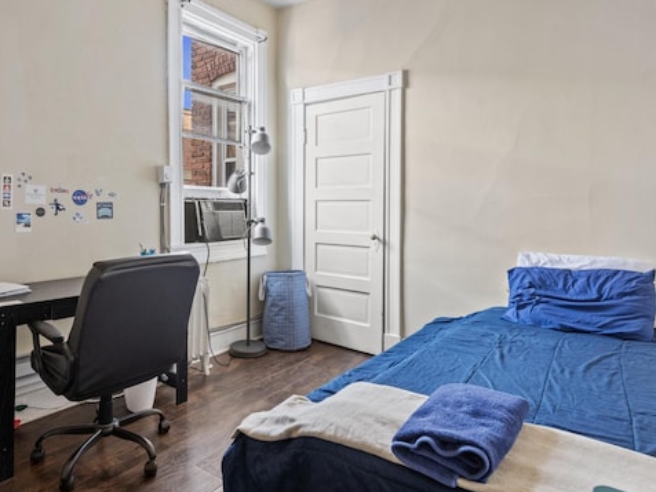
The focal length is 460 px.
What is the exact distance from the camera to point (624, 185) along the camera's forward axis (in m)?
2.80

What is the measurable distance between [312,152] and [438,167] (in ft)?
3.65

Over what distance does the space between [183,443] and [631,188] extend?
2.84 metres

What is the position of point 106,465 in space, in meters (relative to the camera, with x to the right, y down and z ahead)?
(-1.00, 0.99, 2.02)

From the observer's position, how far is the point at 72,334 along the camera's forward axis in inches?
71.1

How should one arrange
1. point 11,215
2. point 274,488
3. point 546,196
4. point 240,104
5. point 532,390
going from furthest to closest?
point 240,104 > point 546,196 > point 11,215 > point 532,390 > point 274,488

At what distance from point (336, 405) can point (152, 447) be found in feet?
3.58

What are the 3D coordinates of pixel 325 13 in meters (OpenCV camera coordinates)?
(-0.02, -1.98, 3.81)

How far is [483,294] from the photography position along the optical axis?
10.7 feet

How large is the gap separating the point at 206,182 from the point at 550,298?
2.53 metres

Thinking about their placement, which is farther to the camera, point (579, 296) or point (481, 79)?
point (481, 79)

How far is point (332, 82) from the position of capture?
3.79 m

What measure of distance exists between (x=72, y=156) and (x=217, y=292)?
149 centimetres

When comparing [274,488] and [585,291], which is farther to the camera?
[585,291]

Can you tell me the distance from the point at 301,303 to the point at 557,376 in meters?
2.25

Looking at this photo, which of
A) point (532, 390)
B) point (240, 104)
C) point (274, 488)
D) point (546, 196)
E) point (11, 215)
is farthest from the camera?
point (240, 104)

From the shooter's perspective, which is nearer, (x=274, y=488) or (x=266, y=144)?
(x=274, y=488)

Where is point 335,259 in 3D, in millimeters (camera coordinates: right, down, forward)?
(56, 114, 3910)

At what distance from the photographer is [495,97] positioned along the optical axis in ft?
10.4

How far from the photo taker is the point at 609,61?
2799mm

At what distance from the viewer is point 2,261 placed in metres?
2.28

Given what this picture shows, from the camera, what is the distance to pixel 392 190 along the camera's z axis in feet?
11.7

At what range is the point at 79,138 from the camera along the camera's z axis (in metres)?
2.59
